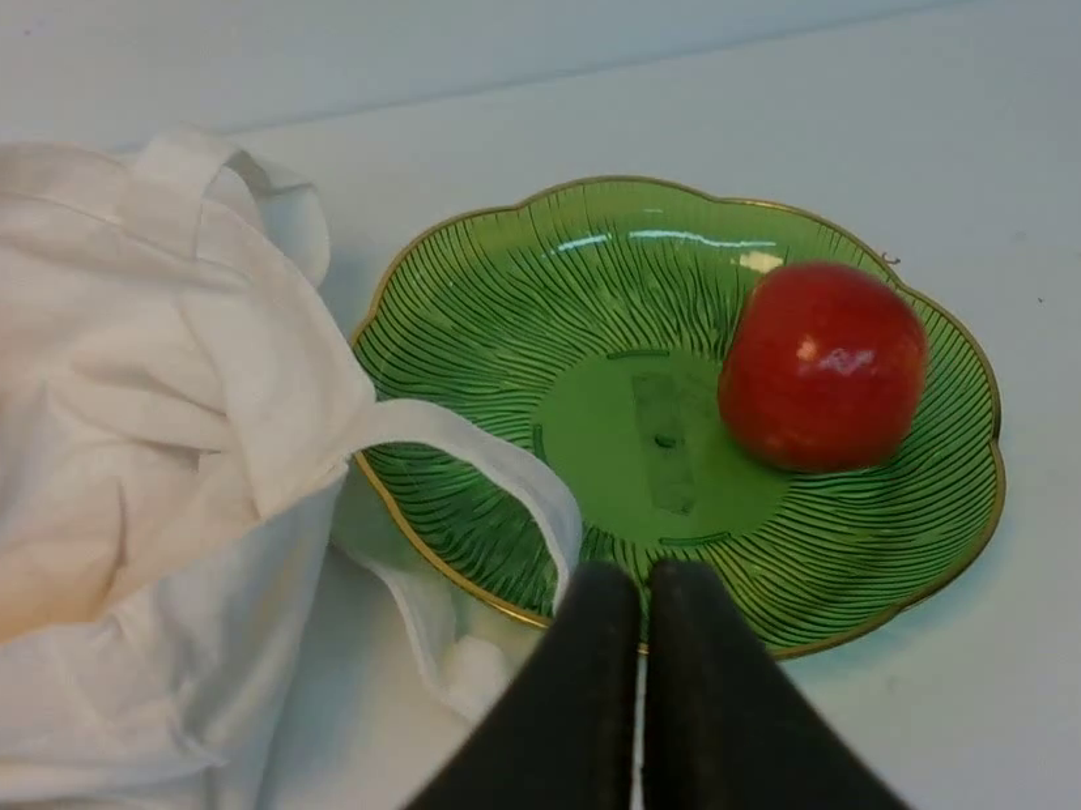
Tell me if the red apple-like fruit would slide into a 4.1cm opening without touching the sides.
nope
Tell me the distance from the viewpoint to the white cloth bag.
43.6cm
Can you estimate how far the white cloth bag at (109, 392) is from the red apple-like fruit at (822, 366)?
26.0cm
